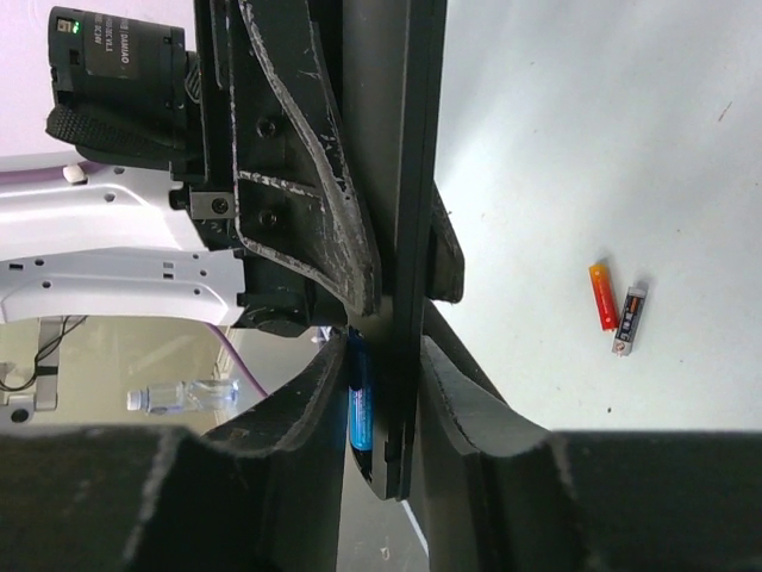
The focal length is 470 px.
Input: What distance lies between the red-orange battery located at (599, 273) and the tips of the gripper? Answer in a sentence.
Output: The gap is 205 mm.
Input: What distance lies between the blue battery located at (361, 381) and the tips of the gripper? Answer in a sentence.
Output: The gap is 20 mm.
